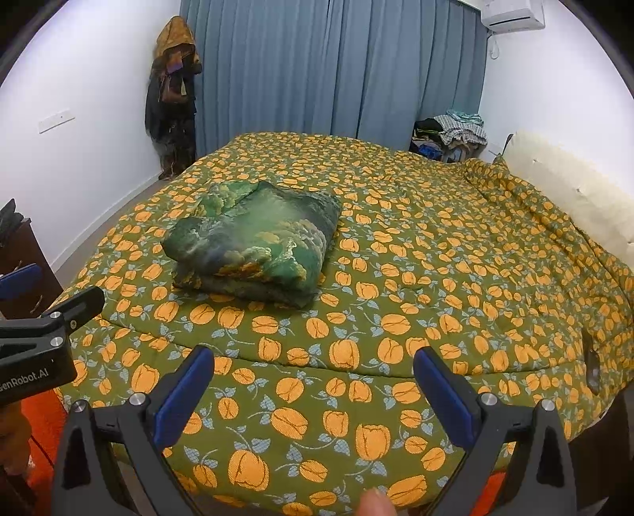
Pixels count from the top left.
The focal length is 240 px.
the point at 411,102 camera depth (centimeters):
173.3
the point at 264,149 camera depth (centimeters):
115.5
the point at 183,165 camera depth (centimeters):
212.6
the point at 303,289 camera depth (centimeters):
37.9
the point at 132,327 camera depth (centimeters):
33.4
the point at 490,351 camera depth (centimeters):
35.0
